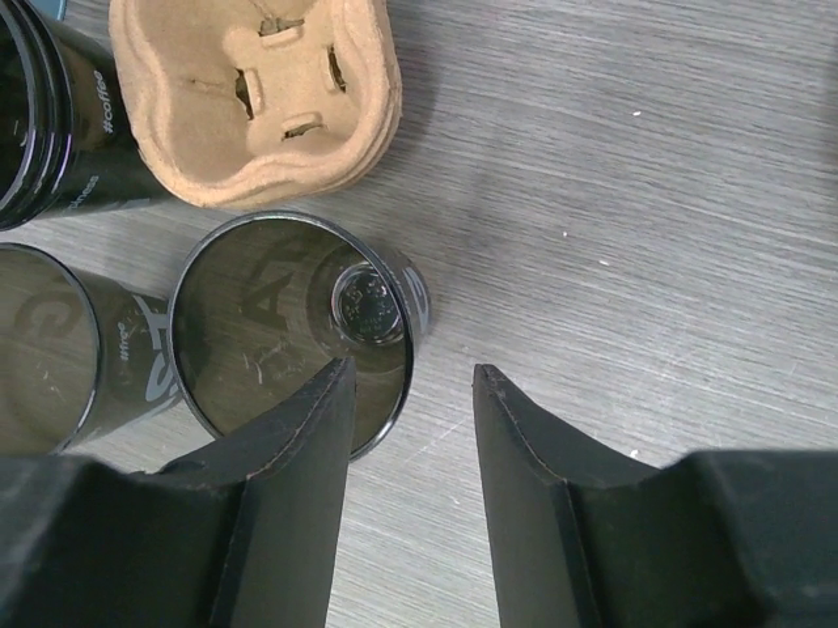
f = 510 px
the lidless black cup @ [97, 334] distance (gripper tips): 13.3 cm
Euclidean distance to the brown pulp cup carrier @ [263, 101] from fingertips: 15.5 cm
